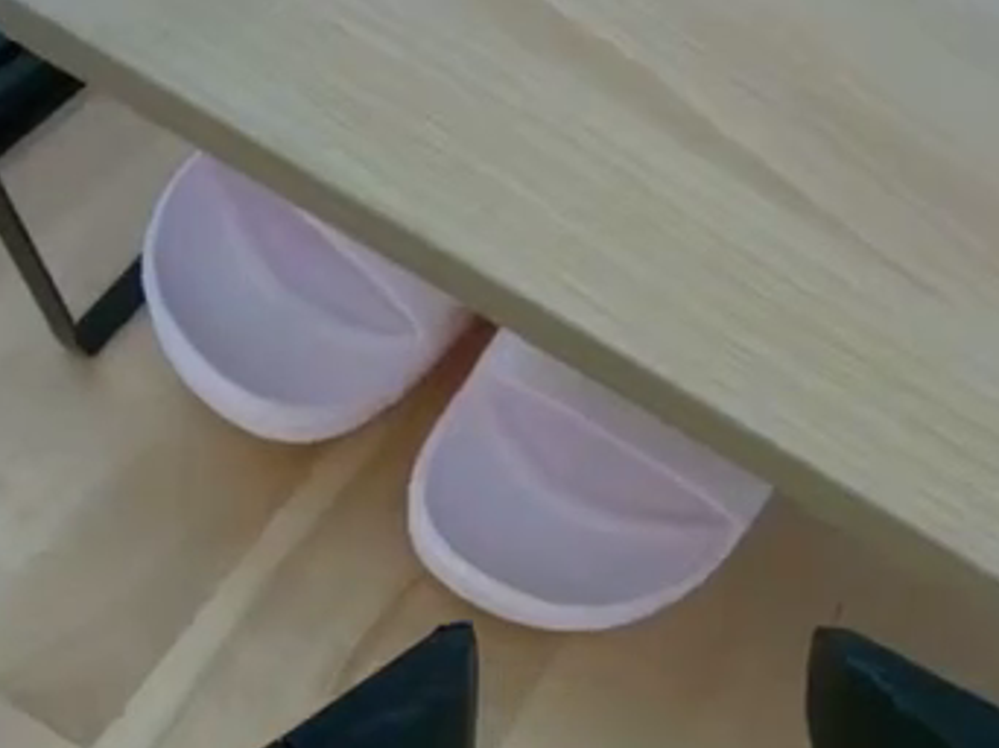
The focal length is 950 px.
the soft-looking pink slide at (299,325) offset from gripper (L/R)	Left: 8.1 cm
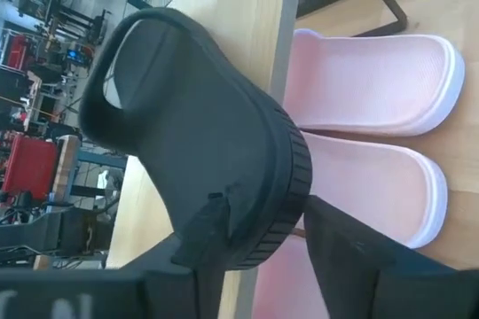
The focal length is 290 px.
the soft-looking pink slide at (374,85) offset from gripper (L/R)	Right: 9.2 cm
